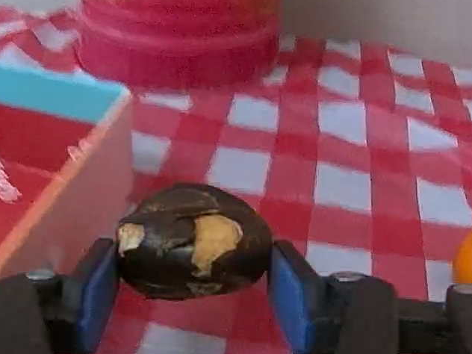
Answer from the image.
**Question:** Edge to edge, how wide is the dark brown broken fruit at pixel column 190, row 242? Measure in centimetres. No need to be exact.
**Answer:** 4

**Question:** What depth would a depth sensor at the camera report for the dark brown broken fruit at pixel column 190, row 242? Measure in centimetres. No need to be exact.
**Answer:** 13

